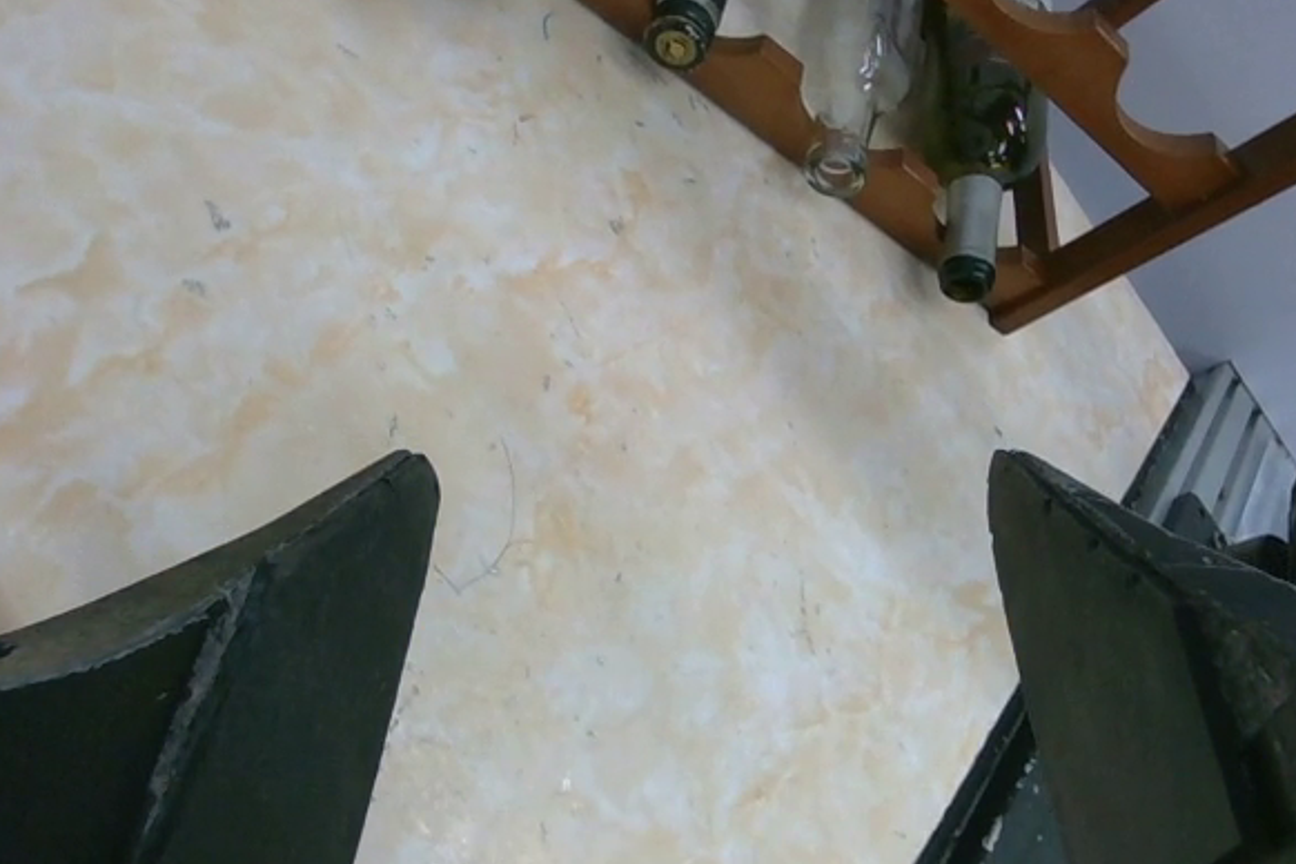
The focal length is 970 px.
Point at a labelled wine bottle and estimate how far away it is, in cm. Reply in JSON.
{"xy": [860, 38], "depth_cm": 47.7}
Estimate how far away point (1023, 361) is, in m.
0.565
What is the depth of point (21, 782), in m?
0.060
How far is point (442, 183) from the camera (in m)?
0.347
